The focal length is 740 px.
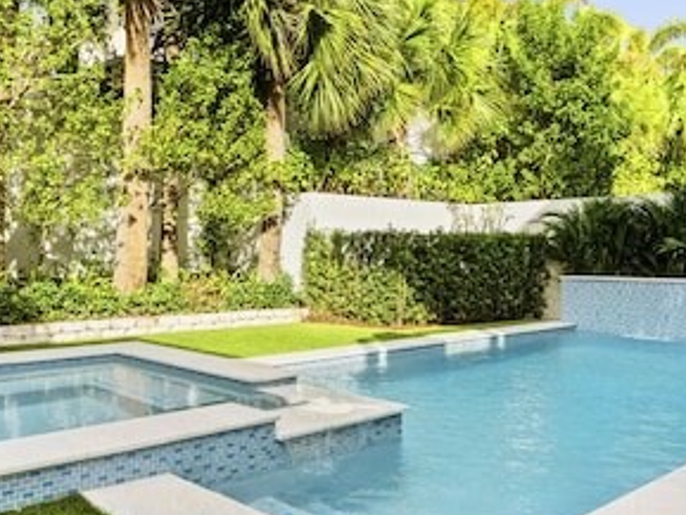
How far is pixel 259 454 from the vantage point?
5.25m

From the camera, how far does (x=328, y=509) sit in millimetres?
4796

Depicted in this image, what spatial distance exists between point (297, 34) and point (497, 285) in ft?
18.7

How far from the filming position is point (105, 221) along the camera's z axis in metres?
12.7

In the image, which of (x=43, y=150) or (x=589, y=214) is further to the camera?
(x=589, y=214)

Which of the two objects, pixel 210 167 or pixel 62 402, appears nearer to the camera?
pixel 62 402

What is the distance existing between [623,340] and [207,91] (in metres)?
8.00

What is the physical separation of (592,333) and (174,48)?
906cm

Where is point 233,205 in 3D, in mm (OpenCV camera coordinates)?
(-1899, -907, 12780)

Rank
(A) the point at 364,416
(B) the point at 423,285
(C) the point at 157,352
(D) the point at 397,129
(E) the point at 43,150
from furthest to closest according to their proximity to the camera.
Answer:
(D) the point at 397,129 → (B) the point at 423,285 → (E) the point at 43,150 → (C) the point at 157,352 → (A) the point at 364,416

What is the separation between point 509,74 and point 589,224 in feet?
19.9

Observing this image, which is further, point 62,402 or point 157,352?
point 157,352

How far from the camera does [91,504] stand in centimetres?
405

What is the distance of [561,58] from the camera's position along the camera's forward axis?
57.4 feet

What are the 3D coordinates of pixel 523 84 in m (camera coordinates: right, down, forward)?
(4.37, -4.20, 18.00)

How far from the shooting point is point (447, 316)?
507 inches

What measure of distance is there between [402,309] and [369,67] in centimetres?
430

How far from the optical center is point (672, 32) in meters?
32.3

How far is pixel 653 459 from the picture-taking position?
5901 millimetres

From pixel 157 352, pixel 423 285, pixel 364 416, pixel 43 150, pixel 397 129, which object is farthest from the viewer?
pixel 397 129

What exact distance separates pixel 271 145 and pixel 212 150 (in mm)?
1255

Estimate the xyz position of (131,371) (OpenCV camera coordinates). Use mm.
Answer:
(-2315, 1245, 8045)

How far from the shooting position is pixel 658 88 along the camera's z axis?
2562 cm
